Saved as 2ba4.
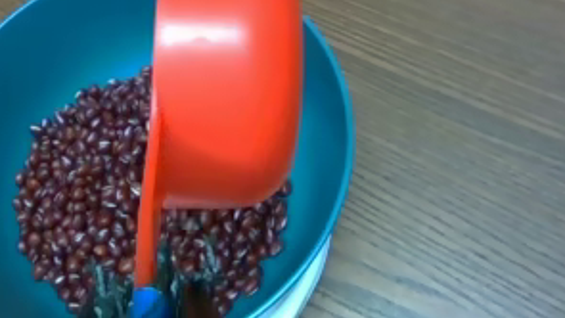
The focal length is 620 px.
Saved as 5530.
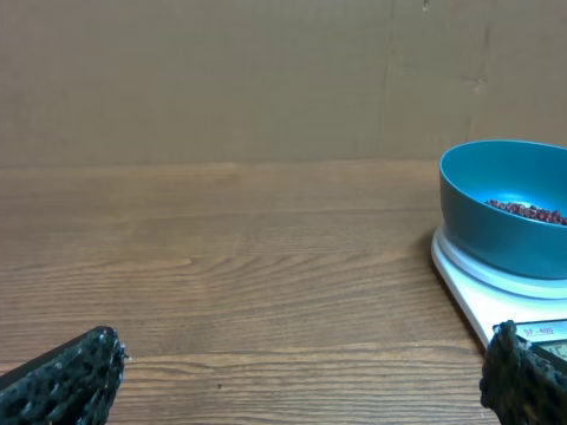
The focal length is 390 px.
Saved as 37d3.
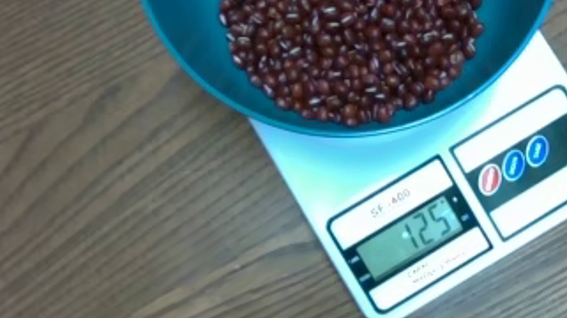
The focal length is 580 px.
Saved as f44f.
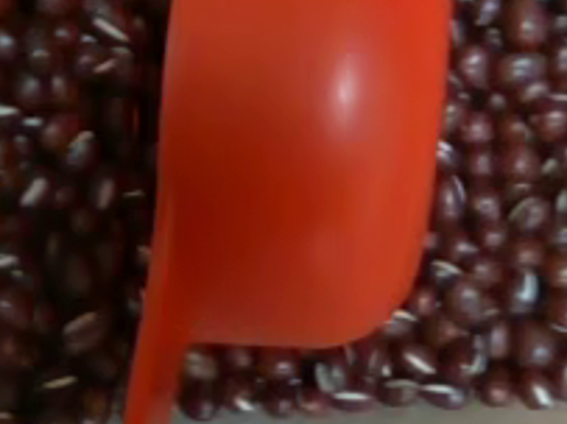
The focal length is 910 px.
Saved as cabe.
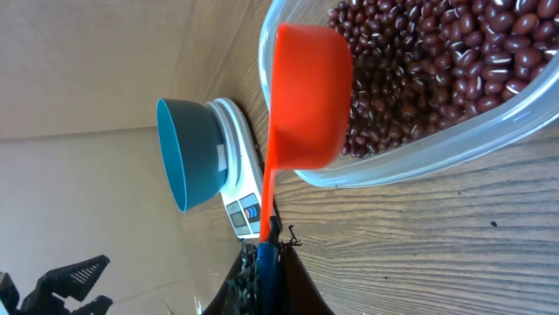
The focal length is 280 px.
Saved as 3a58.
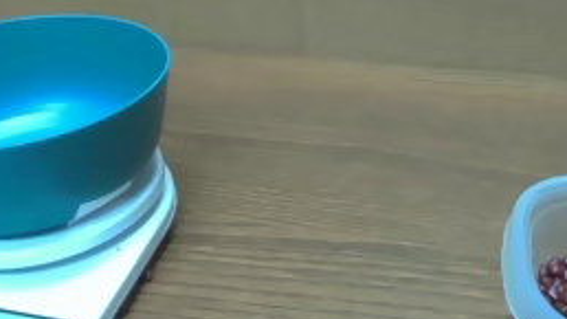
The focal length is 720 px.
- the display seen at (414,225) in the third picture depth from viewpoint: 0.28 m.
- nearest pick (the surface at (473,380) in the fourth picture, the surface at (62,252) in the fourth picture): The surface at (62,252) in the fourth picture.
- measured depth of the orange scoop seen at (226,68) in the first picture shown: 0.11 m.
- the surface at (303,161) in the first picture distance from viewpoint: 0.28 m.
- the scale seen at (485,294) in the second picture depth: 0.31 m.
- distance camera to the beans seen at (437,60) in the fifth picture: 0.13 m.
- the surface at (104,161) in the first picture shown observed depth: 0.27 m.
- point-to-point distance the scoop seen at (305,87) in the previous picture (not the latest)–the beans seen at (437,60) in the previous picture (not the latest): 0.07 m.
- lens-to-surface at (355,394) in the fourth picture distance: 0.17 m.
